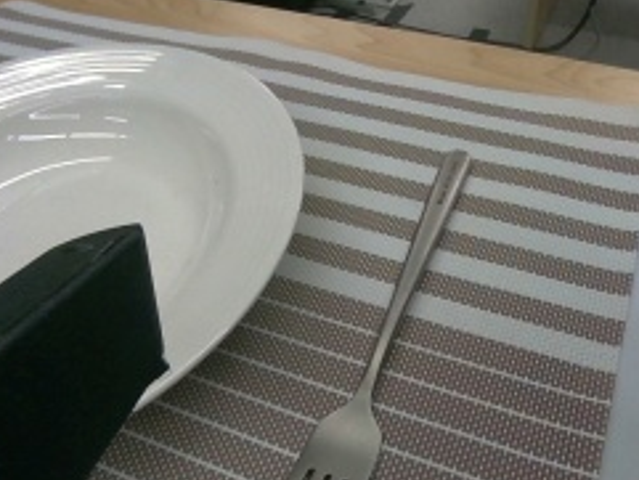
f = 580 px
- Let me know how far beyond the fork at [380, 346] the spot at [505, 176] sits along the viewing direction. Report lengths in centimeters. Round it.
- 5 centimeters
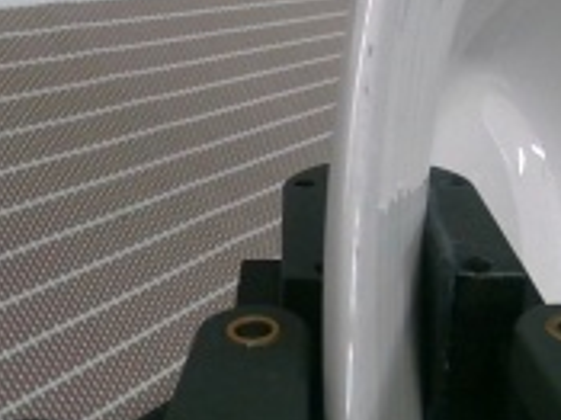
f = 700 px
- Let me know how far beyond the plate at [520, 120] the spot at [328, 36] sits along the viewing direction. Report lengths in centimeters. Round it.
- 17 centimeters
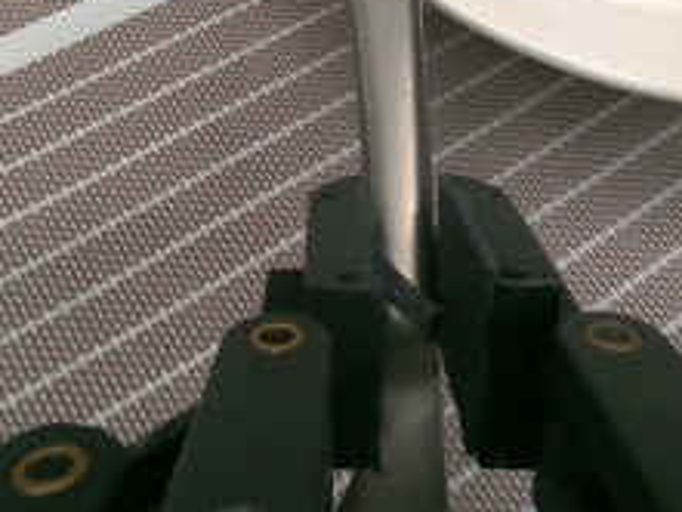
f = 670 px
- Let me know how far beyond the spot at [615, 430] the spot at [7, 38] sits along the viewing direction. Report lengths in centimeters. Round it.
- 11 centimeters
